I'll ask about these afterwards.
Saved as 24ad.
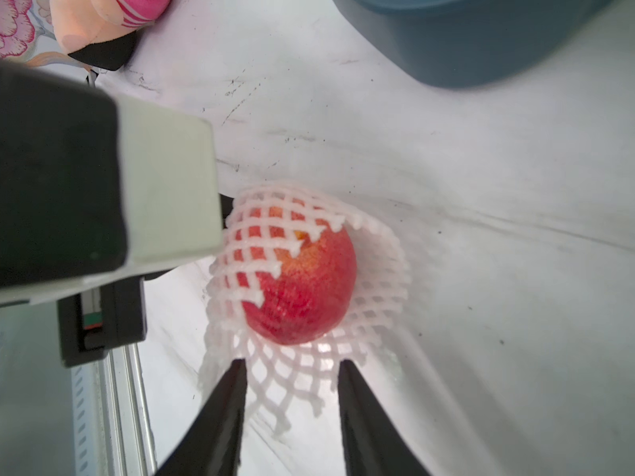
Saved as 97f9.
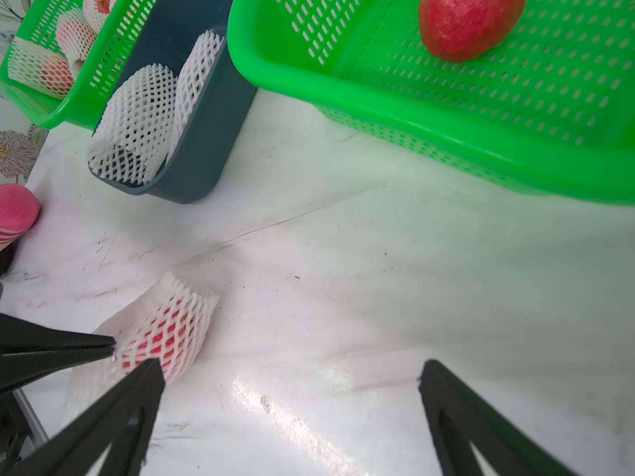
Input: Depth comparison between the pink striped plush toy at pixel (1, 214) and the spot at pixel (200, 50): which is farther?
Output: the pink striped plush toy at pixel (1, 214)
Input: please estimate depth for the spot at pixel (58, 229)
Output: ~391 millimetres
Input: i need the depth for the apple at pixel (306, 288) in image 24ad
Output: ~97 millimetres
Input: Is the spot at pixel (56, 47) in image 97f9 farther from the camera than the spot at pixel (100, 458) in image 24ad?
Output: yes
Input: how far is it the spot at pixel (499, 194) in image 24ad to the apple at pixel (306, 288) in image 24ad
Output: ~93 millimetres
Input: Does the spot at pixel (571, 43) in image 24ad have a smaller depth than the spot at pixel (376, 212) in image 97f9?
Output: yes
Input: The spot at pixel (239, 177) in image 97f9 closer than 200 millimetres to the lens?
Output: no
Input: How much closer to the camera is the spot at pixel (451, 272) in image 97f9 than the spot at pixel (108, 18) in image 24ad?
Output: 118 millimetres
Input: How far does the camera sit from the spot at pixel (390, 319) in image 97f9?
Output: ~190 millimetres
